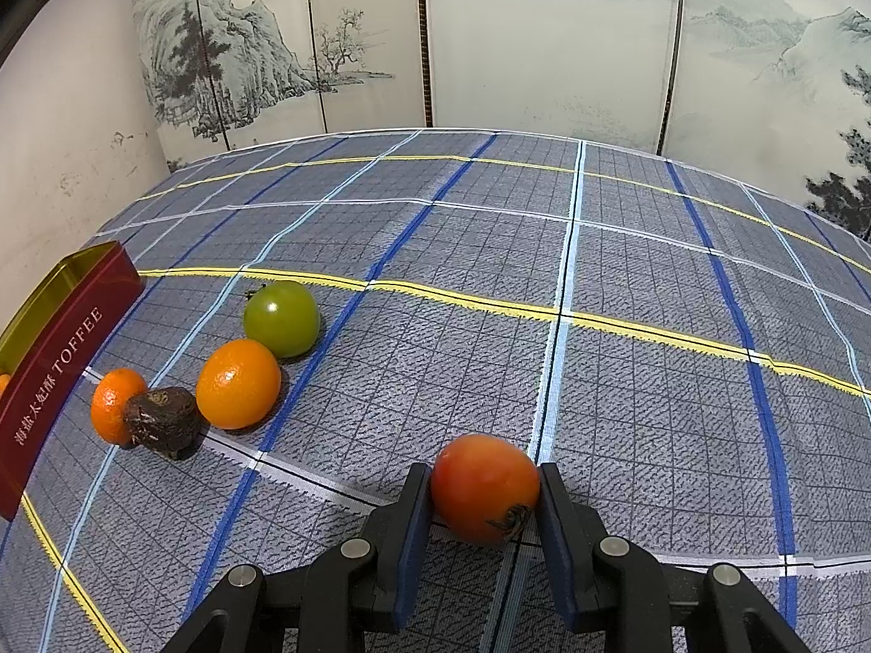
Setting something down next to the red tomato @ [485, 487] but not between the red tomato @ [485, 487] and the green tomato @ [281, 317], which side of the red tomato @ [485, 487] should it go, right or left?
right
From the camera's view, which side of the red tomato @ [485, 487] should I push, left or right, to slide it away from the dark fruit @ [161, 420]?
left
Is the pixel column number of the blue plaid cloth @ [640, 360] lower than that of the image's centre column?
no
